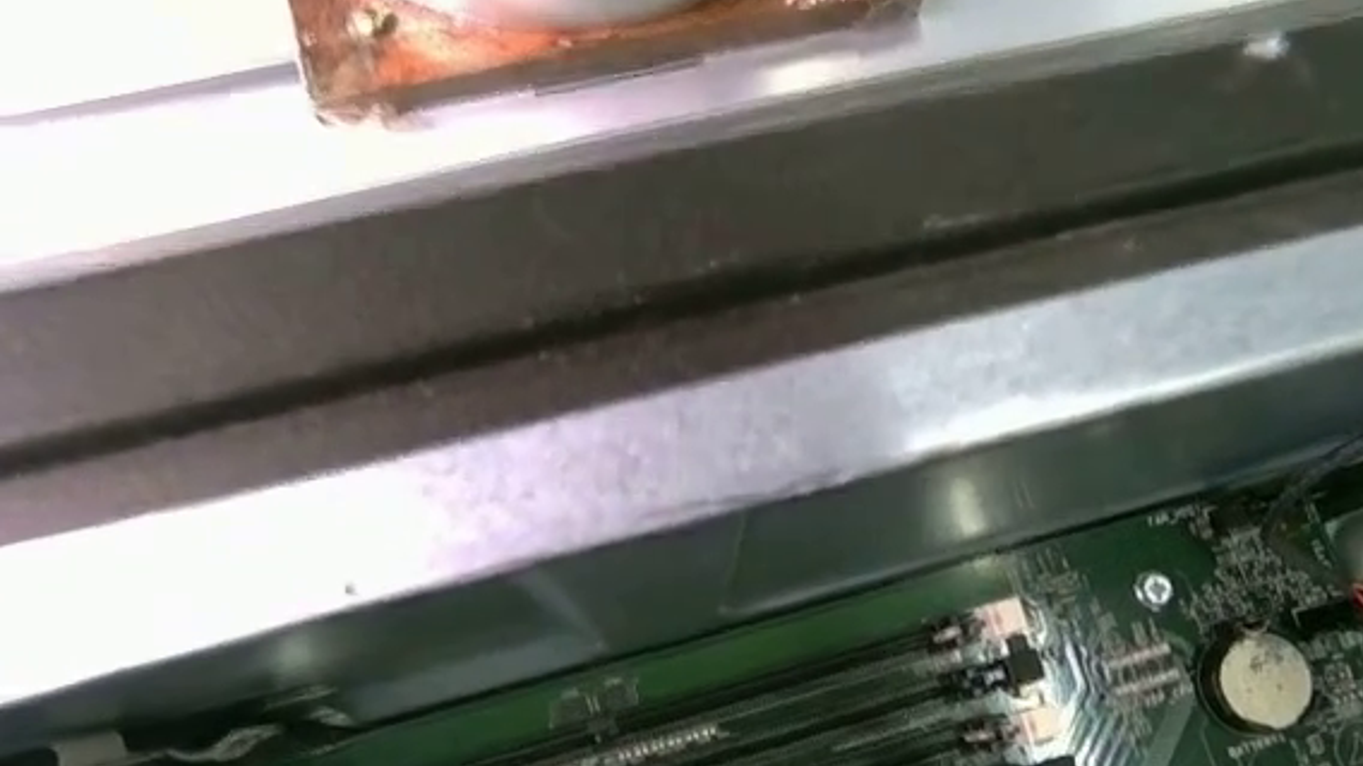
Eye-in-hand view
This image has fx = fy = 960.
A gripper closing on the coin battery needs an opening of about 2.3 cm.
